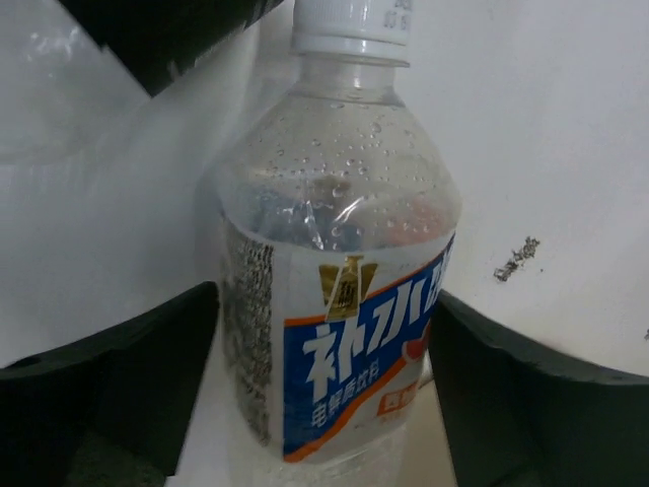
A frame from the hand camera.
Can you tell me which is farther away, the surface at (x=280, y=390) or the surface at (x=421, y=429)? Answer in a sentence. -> The surface at (x=421, y=429) is farther.
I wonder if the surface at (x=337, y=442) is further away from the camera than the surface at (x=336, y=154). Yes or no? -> Yes.
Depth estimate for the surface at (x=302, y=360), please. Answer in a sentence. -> I'd estimate 0.10 metres.
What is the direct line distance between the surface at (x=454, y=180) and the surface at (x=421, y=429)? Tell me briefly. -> Around 0.12 metres.
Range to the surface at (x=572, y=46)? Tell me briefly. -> Approximately 0.16 metres.
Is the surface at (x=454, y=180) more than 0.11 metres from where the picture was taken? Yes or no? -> Yes.
